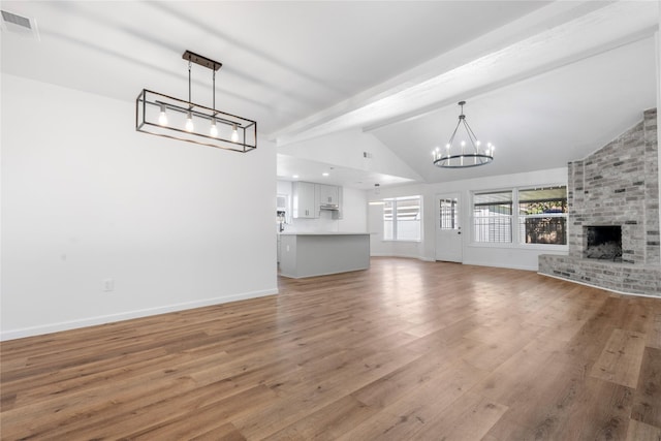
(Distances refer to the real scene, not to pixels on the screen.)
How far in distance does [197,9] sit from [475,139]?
6.14 m

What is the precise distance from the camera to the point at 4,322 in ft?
9.16

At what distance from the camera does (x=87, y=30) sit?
219cm

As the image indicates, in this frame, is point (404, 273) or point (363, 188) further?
point (363, 188)

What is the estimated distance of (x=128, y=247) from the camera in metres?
3.42

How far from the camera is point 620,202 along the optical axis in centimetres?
541

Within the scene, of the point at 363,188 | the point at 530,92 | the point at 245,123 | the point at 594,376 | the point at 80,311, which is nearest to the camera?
the point at 594,376

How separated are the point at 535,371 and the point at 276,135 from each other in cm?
404

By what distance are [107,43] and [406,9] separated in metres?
2.30

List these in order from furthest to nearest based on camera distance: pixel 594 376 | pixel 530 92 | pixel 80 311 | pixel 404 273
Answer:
pixel 404 273, pixel 530 92, pixel 80 311, pixel 594 376

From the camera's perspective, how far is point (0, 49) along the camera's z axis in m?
2.45

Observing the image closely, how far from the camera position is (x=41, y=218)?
2979mm

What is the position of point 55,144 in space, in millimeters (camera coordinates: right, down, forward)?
(-2829, -785, 3047)

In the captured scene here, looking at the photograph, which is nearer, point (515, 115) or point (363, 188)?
point (515, 115)

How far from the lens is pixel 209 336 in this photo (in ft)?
9.47

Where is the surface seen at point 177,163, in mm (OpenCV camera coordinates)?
(-1946, -721, 3762)

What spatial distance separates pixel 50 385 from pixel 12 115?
2.58 m

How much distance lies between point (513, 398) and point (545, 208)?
683cm

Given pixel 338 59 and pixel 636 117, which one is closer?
pixel 338 59

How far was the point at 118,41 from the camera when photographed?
2316 millimetres

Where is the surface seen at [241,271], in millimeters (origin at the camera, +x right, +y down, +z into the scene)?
(-1301, 737, 4316)

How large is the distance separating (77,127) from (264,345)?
9.95 feet

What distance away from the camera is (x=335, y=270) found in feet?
21.9
